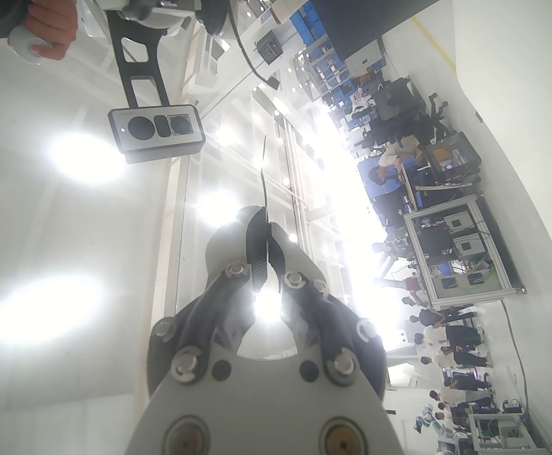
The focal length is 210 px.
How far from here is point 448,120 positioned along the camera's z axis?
260.8 cm

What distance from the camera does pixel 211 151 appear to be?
5370 mm

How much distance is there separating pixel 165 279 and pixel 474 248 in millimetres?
4715

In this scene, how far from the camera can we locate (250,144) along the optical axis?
6.33m

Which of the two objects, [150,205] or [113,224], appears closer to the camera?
[113,224]

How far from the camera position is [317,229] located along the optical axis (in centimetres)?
593.1

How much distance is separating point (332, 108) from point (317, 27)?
1.92m

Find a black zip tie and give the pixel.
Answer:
(265,193)

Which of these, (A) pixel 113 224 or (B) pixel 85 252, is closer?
(B) pixel 85 252

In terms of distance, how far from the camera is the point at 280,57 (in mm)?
5268

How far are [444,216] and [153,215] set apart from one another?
4.84m

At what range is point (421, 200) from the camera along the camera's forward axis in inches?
112.08

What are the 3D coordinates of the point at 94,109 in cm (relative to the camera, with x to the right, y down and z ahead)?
(-346.0, -225.4, 358.6)

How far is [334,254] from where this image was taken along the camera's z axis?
5841 mm

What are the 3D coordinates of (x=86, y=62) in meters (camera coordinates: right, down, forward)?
(-3.729, -3.254, 3.559)

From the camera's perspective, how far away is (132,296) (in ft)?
11.25

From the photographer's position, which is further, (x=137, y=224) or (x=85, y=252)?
(x=137, y=224)

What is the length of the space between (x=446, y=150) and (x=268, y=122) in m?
5.36
